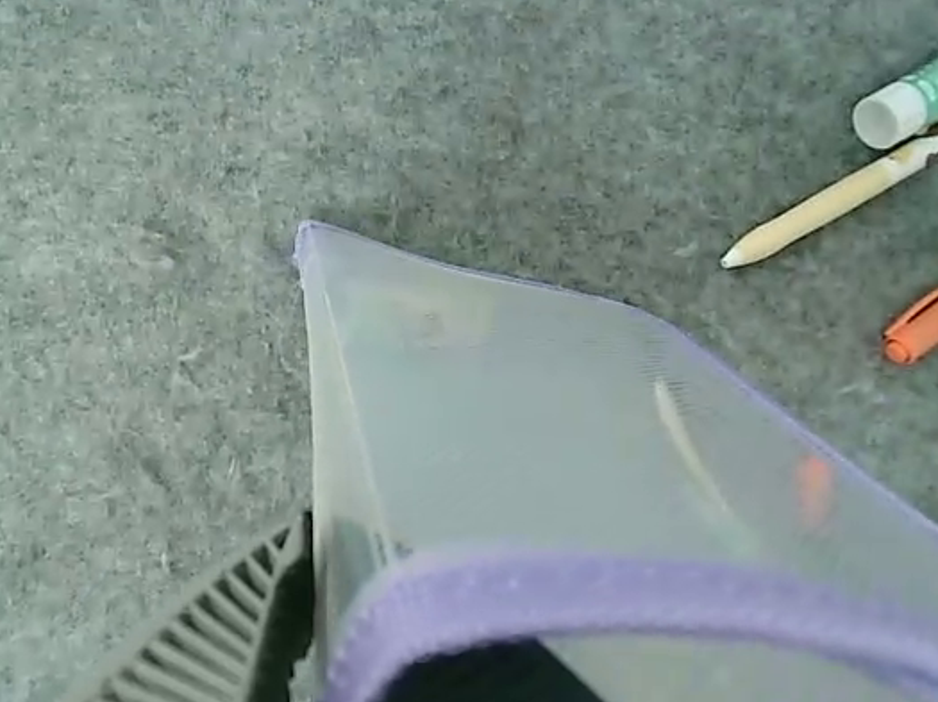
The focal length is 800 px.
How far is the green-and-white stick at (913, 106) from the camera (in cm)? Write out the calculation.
Real size ≈ 2.1 cm
Edge pixels: (898, 78), (926, 130)
Size in pixels = √((926 - 898)² + (130 - 78)²) = 59 px
Distance = focal length × real size / size in pixels = 800 × 2.1 / 59 = 28.5 cm
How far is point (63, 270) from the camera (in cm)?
27.2
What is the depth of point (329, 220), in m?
0.28
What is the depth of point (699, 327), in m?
0.29
